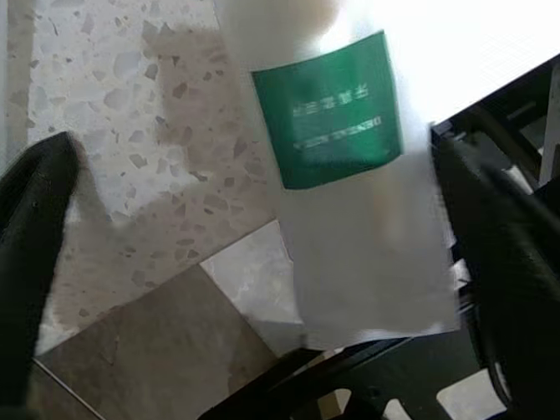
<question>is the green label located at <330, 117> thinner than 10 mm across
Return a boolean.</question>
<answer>False</answer>
